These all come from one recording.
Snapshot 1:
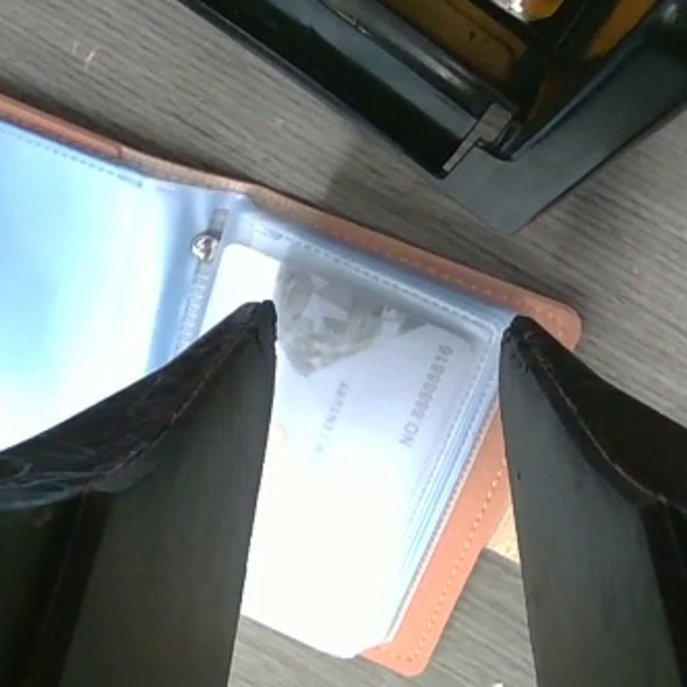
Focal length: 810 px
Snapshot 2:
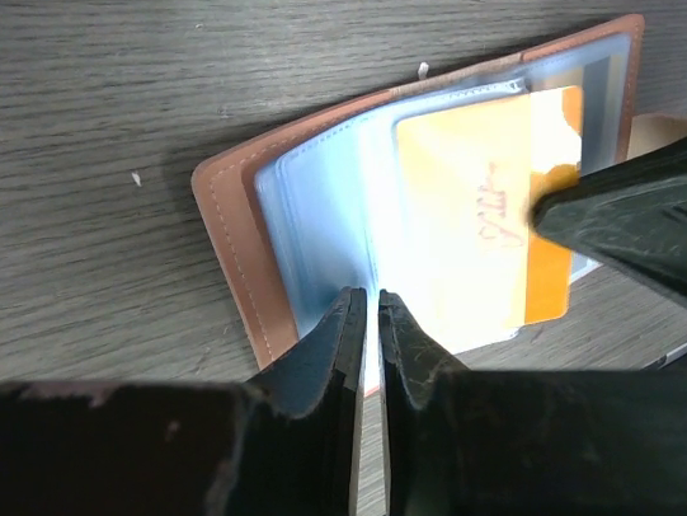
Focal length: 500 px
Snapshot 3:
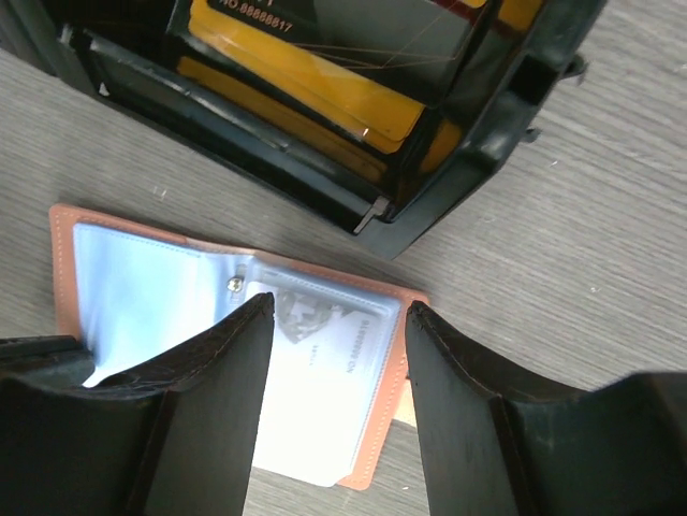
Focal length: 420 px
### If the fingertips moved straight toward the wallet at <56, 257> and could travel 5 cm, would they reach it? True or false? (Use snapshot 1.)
false

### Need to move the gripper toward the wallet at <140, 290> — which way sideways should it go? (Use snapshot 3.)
left

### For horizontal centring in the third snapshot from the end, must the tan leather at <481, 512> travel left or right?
left

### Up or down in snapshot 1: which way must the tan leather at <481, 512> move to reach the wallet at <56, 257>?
up

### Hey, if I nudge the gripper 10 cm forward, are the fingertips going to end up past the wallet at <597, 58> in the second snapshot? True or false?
true

